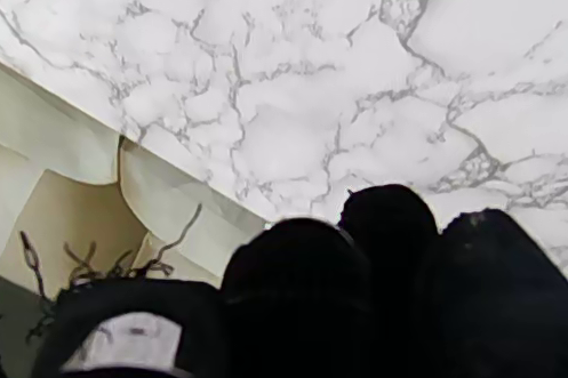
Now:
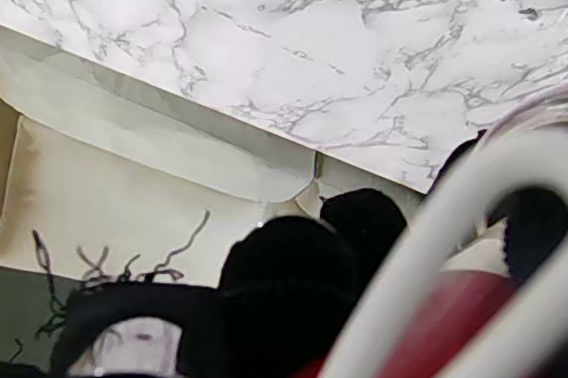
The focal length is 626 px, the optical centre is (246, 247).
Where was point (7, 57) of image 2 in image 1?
[148, 180]
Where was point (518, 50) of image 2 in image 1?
out of view
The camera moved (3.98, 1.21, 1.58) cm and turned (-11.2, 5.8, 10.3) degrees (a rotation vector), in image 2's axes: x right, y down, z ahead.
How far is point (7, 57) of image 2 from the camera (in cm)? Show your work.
In image 1: (148, 180)
Lens distortion: small
With the camera's turn undone = (148, 180) rotated by (11.2, -5.8, -10.3) degrees = (54, 76)
Parallax in x = 54 − 7 = 47 px
Pixels from centre = 54 − 246 = -192 px
Depth = (focal length × move right − pixels from centre × move ahead) / parallax = (626 × 3.98 − (-192) × 1.58) / 47 = (2491.48 − (-303.36)) / 47 = 2794.84 / 47 = 59.5 cm
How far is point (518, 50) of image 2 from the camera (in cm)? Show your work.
In image 1: out of view, so can't triangulate
Depth by eye ≈ 39.0 cm
